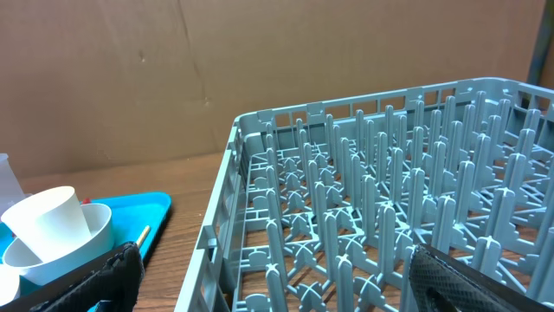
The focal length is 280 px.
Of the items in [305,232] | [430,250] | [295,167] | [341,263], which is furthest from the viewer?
[295,167]

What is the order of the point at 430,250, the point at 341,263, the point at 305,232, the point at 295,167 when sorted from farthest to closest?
the point at 295,167 → the point at 305,232 → the point at 341,263 → the point at 430,250

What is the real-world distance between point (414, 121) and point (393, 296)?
1.193 ft

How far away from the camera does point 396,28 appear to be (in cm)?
53.8

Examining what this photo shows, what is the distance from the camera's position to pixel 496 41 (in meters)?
0.55

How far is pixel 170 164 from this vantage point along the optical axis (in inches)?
24.95

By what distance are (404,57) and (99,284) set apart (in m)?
0.62

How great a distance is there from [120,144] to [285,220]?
479 mm

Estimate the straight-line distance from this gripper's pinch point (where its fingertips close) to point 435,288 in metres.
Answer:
0.05

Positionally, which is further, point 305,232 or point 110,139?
point 110,139

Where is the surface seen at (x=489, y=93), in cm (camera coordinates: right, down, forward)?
(39.6, -11.4, 51.2)

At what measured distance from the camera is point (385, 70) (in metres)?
0.57

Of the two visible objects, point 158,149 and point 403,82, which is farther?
point 158,149

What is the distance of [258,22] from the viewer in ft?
1.75

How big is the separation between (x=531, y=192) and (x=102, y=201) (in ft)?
2.12

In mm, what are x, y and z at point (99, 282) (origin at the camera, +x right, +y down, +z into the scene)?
(-46, 34, 74)

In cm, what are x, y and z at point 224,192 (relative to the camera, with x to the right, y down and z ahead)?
(-5.7, 4.3, 32.0)

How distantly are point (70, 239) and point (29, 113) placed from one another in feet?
1.45

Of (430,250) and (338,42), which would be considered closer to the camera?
(430,250)

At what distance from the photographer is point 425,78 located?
0.58 metres

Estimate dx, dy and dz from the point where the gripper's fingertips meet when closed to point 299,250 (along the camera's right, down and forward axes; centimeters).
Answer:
(2.8, 6.9, 21.1)

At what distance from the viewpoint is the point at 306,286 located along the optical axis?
261 millimetres

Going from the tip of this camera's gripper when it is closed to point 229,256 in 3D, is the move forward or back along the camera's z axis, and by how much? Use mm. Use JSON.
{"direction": "forward", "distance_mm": 185}

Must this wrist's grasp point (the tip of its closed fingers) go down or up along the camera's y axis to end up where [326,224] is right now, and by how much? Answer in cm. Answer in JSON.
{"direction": "down", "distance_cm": 2.8}

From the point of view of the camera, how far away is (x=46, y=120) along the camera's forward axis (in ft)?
2.06

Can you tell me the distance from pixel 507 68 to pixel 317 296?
0.62m

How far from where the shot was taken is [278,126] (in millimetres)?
553
